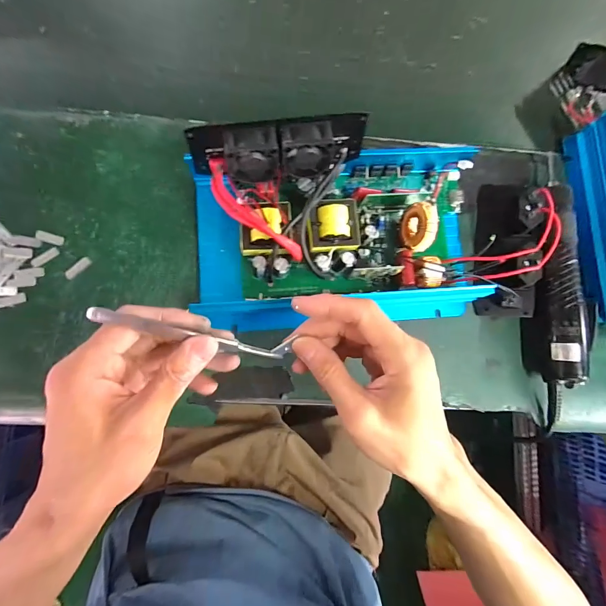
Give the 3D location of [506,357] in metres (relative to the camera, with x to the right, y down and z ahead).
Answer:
(0.212, 0.057, 0.347)

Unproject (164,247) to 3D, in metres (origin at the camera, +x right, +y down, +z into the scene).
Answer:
(-0.137, -0.056, 0.333)

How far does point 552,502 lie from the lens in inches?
38.12

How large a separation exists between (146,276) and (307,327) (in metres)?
0.19

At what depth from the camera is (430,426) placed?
0.702 ft

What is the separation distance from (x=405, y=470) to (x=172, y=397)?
0.485 feet

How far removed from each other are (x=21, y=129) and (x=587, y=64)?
1.961ft

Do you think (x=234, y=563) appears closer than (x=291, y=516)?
Yes

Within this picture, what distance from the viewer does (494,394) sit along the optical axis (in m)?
0.34

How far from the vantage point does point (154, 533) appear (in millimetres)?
337

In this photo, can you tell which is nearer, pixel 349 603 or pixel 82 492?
pixel 82 492

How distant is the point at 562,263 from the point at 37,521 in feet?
1.48

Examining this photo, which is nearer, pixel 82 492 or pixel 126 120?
pixel 82 492

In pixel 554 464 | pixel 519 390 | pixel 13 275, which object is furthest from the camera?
pixel 554 464

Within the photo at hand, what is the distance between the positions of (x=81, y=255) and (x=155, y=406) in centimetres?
21.5

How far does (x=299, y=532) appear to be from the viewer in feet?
1.29

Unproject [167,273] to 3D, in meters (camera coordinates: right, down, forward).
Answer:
(-0.133, -0.029, 0.329)

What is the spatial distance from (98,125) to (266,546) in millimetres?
467

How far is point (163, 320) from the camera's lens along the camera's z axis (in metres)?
0.20

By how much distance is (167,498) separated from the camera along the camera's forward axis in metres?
0.38

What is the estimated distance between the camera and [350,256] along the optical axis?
0.30 meters

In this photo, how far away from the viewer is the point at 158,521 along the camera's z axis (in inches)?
13.79

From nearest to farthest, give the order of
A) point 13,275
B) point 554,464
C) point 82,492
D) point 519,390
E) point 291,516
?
point 82,492, point 13,275, point 519,390, point 291,516, point 554,464
